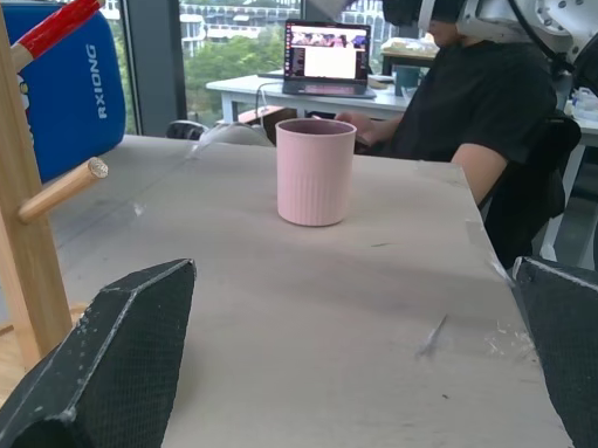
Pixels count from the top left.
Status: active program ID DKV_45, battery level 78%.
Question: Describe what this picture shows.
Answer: A pink ribbed cup stands on a light grey table between two dark gripper jaws, with a wooden rack and a blue object at the left, and a person in a black shirt and an open laptop near the windows behind.

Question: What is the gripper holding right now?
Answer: Nothing

Question: What's the distance from my viewpoint to the laptop at (329, 56) (m)? Return JSON.
Answer: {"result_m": 1.569}

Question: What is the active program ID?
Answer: DKV_45

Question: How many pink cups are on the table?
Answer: There is one pink cup on the table.

